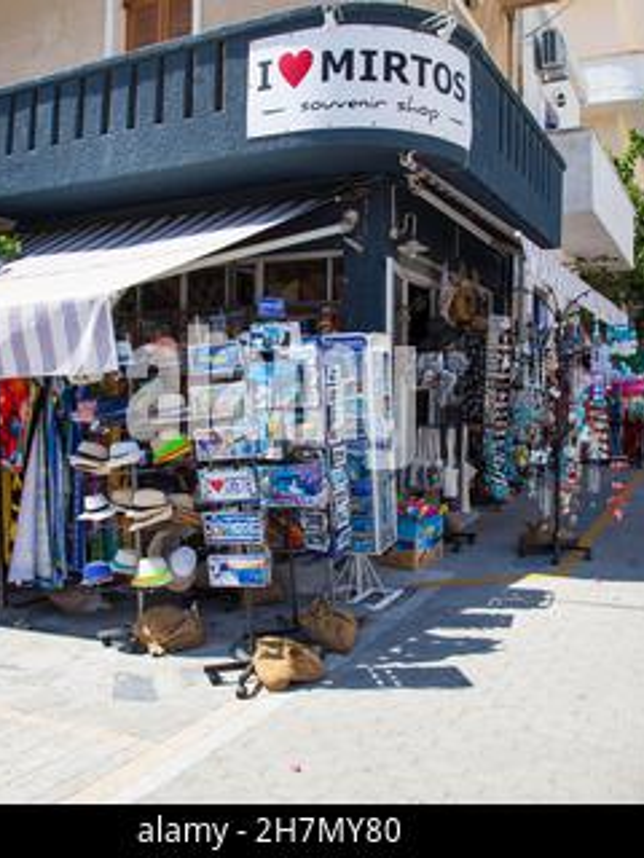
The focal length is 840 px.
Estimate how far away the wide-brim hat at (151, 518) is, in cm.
612.1
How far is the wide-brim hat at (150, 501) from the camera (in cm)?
612.9
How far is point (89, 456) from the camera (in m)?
6.395
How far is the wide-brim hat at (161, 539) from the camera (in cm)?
634.0
